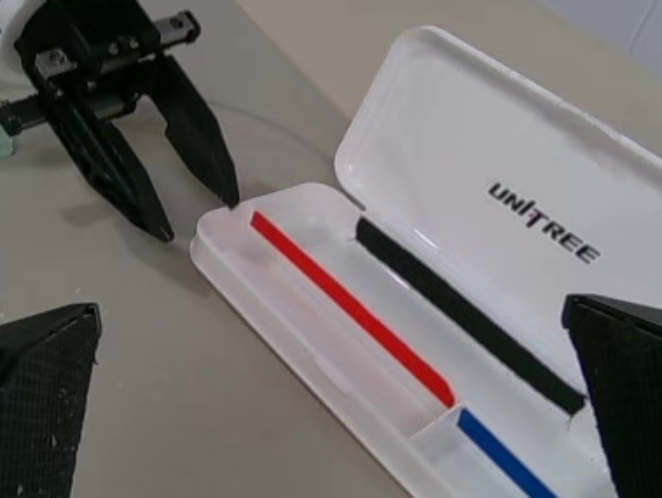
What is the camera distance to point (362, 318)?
1.016ft

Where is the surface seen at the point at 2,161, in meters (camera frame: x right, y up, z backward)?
(-0.176, 0.047, -0.358)

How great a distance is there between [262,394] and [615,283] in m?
0.151

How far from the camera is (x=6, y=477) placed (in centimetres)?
6.6

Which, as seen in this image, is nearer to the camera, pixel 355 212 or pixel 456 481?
pixel 456 481

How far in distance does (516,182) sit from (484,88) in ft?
0.145

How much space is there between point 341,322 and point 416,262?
0.060 metres

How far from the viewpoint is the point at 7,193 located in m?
0.339

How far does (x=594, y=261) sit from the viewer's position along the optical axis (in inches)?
11.49

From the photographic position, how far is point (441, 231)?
337 millimetres

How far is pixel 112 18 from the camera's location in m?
0.302

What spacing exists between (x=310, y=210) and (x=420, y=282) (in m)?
0.072

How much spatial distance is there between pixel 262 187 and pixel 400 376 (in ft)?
0.514

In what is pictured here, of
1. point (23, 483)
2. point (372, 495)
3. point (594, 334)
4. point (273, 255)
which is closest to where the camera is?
point (23, 483)

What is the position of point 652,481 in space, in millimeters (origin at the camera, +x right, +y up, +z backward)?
(38, -27, -82)

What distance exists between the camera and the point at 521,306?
0.316m

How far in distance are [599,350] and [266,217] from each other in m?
0.261

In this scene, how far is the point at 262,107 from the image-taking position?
469 millimetres

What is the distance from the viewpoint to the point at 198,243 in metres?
0.325

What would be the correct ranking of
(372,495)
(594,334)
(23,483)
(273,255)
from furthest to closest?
1. (273,255)
2. (372,495)
3. (594,334)
4. (23,483)

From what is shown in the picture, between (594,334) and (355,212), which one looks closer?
(594,334)

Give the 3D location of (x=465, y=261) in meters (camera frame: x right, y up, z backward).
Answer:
(0.063, -0.006, -0.331)
